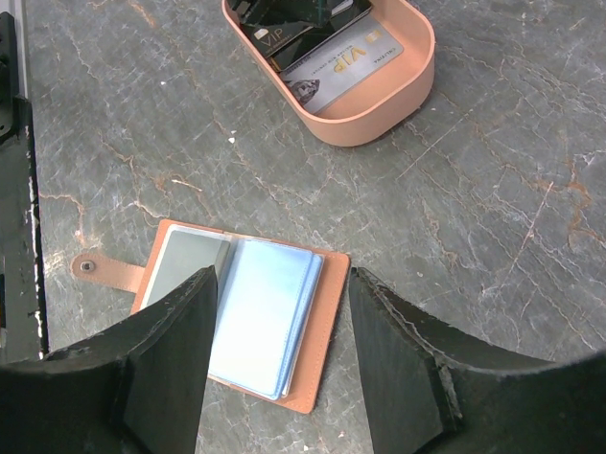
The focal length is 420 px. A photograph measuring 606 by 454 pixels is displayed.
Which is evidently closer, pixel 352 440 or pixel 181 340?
pixel 181 340

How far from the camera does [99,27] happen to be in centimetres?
45.3

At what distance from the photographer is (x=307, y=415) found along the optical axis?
0.259m

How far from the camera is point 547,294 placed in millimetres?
240

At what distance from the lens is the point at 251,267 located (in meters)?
0.288

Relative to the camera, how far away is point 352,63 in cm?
32.3

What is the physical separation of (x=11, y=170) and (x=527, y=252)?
0.479 meters

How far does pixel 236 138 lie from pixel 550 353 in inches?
10.43

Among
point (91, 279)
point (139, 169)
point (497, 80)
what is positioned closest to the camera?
point (497, 80)

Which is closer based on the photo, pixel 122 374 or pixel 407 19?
pixel 122 374

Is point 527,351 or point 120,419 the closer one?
point 120,419

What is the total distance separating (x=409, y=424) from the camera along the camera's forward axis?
0.079 metres

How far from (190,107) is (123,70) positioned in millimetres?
108

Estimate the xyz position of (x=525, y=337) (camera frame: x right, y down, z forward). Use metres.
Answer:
(0.125, 0.062, 0.237)

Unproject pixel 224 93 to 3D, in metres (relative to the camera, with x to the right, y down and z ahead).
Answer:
(-0.069, -0.118, 0.363)

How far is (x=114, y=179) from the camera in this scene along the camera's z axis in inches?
14.71

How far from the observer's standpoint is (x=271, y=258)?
11.24 inches

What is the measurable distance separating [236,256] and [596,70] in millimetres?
267

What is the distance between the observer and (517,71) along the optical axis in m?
0.287

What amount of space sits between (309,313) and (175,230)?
128 millimetres

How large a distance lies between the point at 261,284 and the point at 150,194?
14.4cm

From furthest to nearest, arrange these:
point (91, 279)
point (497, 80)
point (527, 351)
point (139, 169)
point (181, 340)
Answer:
point (139, 169) > point (91, 279) > point (497, 80) > point (527, 351) > point (181, 340)

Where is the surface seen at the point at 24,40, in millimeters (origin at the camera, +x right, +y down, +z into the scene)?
(-344, -230, 494)
